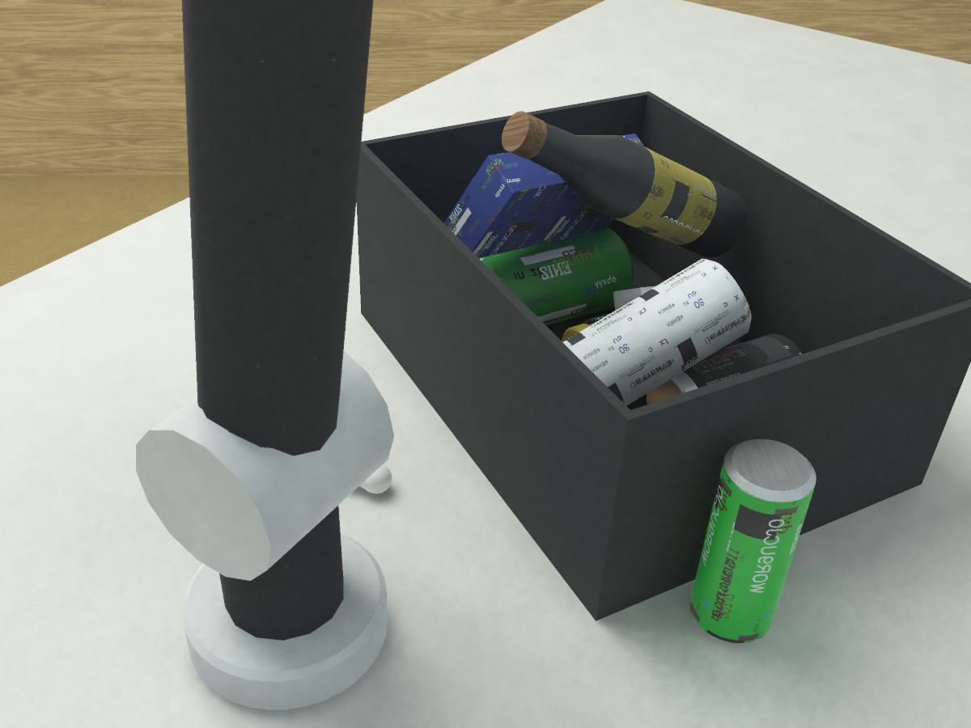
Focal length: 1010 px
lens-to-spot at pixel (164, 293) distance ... 38 inches.
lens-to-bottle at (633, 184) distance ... 30 inches.
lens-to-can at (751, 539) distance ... 23 inches.
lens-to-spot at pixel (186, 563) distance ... 27 inches.
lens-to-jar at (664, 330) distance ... 28 inches.
